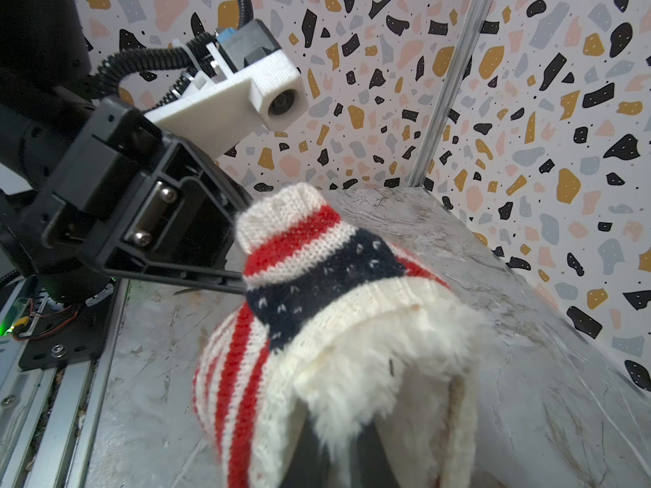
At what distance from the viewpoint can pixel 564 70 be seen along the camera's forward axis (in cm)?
49.4

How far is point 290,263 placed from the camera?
0.09 m

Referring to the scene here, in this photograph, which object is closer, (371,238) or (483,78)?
(371,238)

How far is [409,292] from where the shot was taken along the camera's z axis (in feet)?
0.30

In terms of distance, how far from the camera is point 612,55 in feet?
1.42

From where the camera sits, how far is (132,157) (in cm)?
12.9

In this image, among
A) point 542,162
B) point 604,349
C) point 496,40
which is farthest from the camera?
point 496,40

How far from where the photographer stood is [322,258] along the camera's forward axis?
0.09 m

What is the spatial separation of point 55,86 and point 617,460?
63.1cm

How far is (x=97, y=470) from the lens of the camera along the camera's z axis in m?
0.26

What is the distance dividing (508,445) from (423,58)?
74.7 cm

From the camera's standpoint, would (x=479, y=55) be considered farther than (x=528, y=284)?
Yes

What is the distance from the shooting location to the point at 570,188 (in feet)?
1.65

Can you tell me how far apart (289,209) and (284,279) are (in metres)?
0.02

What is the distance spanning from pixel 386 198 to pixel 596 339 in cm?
50.4

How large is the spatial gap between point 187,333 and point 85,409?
11.2cm

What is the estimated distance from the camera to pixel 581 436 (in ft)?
1.13

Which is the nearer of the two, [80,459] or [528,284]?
[80,459]

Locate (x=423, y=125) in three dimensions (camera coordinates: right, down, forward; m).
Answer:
(0.285, -0.320, 0.776)

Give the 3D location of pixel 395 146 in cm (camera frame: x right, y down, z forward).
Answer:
(20.4, -26.6, 78.6)

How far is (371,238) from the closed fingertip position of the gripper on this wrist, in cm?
5.3

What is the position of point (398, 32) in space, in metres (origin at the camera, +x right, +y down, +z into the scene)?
(0.170, -0.456, 0.620)

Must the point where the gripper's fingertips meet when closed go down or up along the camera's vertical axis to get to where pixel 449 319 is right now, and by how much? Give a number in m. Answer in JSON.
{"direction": "up", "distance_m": 0.027}

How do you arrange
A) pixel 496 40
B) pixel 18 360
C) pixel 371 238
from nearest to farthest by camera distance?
pixel 371 238
pixel 18 360
pixel 496 40

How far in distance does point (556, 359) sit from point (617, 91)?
426 mm

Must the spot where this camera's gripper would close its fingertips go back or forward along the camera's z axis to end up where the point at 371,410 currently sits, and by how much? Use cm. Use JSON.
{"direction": "back", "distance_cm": 2.1}

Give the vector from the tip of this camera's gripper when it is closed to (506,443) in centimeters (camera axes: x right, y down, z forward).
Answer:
(21.8, 17.8, 23.2)
